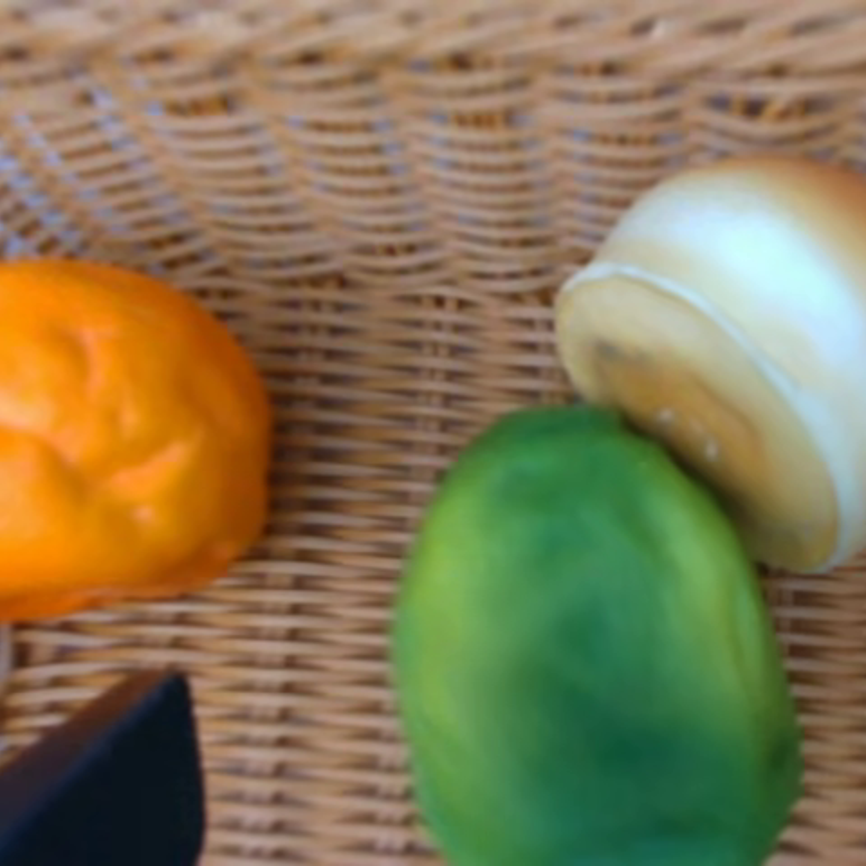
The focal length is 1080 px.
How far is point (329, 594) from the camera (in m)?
0.222
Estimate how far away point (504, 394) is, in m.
0.227
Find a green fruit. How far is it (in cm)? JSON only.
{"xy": [592, 668], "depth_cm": 15.9}
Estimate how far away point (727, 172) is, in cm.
17.8
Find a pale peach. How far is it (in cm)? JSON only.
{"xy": [791, 345], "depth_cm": 16.0}
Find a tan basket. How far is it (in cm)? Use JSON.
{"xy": [358, 107], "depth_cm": 19.0}
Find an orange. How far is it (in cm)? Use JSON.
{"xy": [114, 433], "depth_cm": 16.4}
